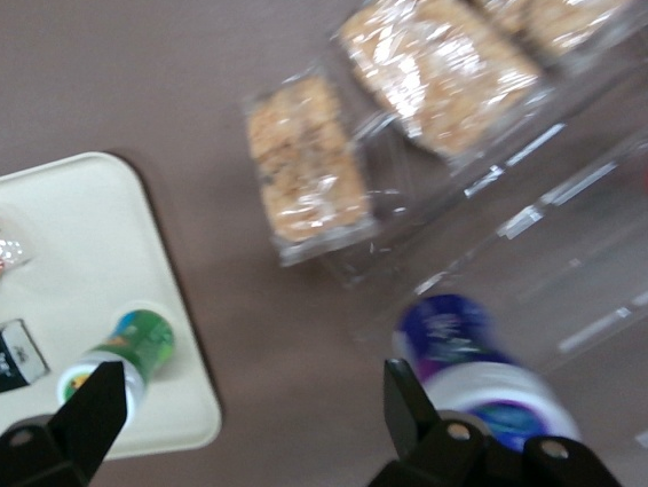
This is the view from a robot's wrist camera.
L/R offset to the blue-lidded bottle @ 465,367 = right 3 inches
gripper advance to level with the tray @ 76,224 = 8 inches
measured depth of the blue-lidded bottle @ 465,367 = 7 inches
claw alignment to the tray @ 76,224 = left 6 inches, up 1 inch
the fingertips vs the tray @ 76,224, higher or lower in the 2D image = lower
